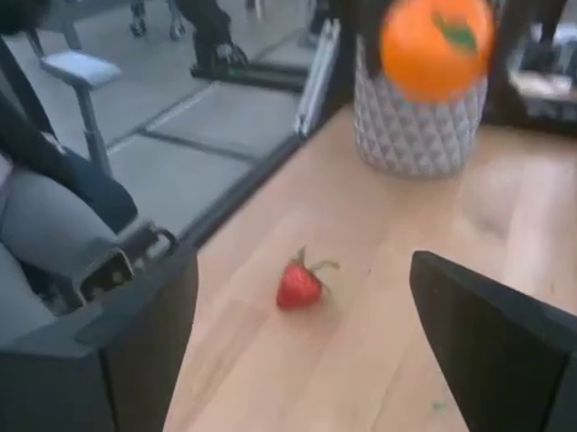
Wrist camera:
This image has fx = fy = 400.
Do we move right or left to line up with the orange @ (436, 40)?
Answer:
right
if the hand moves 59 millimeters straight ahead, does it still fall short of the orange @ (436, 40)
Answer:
yes
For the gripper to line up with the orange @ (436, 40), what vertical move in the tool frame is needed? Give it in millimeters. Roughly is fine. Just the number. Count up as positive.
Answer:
64
